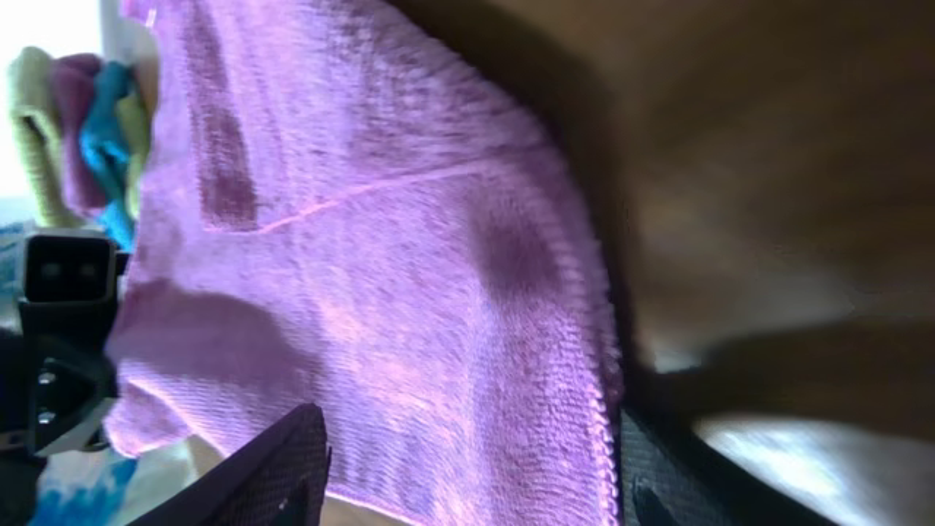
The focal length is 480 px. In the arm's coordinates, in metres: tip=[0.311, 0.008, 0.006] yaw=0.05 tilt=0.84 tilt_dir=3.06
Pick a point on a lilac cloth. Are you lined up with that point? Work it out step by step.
Lilac cloth: at (365, 275)
Spot straight below the gripper: (531, 393)
Offset right in the image ≈ -0.071 m
Offset up in the image ≈ 0.010 m
Image right, in the arm's axes = (cos(yaw), sin(yaw)) = (cos(0.05), sin(0.05)) = (0.999, 0.050)
Image up, in the arm's axes = (-sin(yaw), cos(yaw)) = (-0.050, 0.999)
Move = offset right · image right + offset up · image up = -0.071 · (0.999, 0.050) + 0.010 · (-0.050, 0.999) = (-0.071, 0.006) m
Target = tip + move = (0.311, 0.008) + (-0.071, 0.006) = (0.240, 0.014) m
Distance to move = √((-0.071)² + 0.006²) = 0.071 m
Lined up (within 0.02 m)? 0.071 ≥ 0.02, so no
